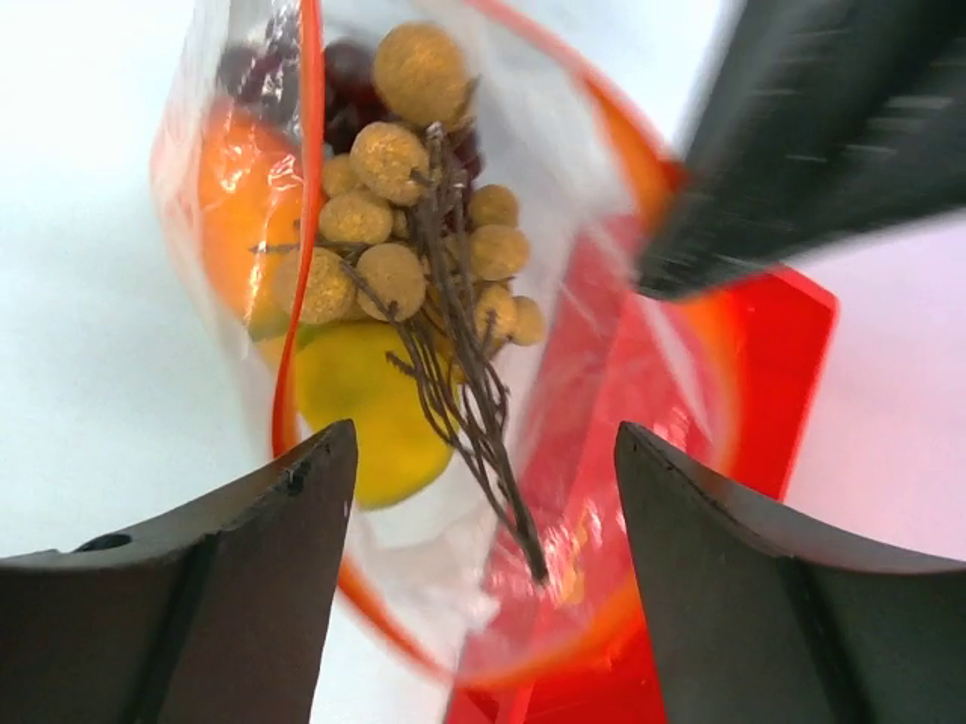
Do we move right or left to line up with the yellow-green fruit seen at (x=347, y=380)? Tell me briefly.
=> Easy: left.
How much further along its pointing direction must the tool tip go to reach the level of the yellow-green fruit seen at (x=347, y=380)? Tell me briefly.
=> Approx. 48 millimetres.
